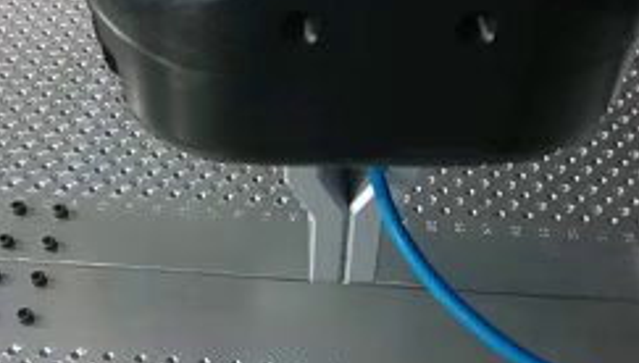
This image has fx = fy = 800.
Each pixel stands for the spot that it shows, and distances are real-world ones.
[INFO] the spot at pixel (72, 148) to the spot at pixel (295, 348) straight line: 245 mm
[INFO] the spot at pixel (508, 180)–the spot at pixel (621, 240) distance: 91 mm
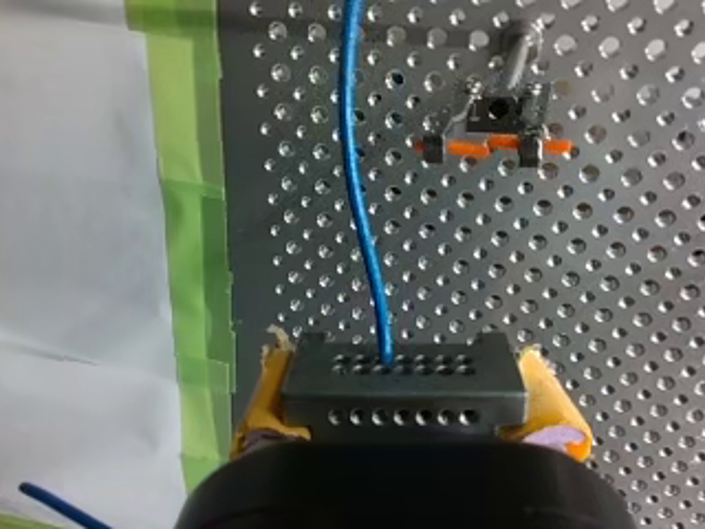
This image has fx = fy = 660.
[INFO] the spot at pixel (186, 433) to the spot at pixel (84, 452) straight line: 104 mm
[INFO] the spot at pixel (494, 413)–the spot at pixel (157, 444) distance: 449 mm
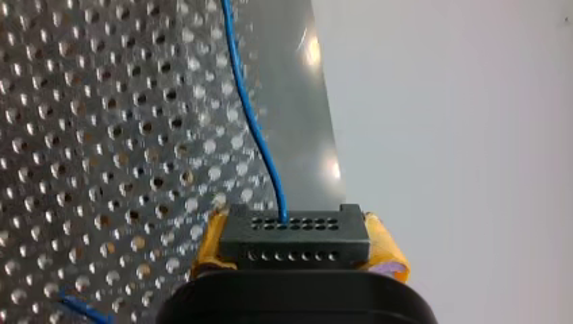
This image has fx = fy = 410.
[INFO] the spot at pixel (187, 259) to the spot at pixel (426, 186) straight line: 197 mm
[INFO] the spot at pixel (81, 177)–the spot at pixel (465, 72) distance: 304 mm
